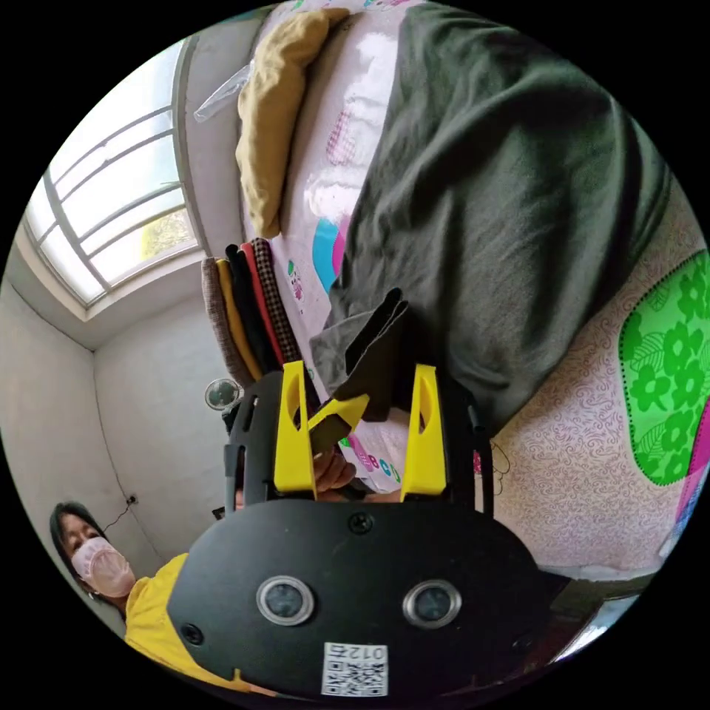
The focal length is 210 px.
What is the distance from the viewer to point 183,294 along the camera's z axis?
2265mm

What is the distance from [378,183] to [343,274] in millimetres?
151

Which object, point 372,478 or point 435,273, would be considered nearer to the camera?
point 435,273

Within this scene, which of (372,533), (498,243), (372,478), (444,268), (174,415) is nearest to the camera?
(372,533)

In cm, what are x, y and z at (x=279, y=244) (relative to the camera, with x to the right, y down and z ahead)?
(-29.2, -43.6, 67.5)

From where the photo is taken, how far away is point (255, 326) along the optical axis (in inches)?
34.24

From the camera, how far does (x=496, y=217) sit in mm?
99

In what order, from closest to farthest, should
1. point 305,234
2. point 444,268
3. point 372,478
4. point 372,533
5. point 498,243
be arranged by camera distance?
point 372,533
point 498,243
point 444,268
point 305,234
point 372,478

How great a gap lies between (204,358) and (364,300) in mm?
2821

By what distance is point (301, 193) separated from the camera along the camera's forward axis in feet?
1.23

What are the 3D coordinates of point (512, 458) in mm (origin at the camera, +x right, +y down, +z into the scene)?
(158, 100, 161)

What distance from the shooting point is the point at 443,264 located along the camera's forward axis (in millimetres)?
154

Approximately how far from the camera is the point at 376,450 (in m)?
0.50

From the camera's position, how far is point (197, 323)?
232.2cm

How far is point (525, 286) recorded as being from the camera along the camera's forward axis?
0.327ft

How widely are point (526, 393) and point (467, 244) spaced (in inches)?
4.77

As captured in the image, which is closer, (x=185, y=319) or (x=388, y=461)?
(x=388, y=461)

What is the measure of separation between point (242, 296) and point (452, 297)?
2.979ft

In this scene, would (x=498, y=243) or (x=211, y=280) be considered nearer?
(x=498, y=243)

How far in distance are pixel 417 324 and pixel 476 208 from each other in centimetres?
12.6

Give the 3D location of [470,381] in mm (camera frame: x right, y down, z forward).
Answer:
(100, 19, 167)

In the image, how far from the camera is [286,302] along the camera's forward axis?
82.7 cm

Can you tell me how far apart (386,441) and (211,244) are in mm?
2932
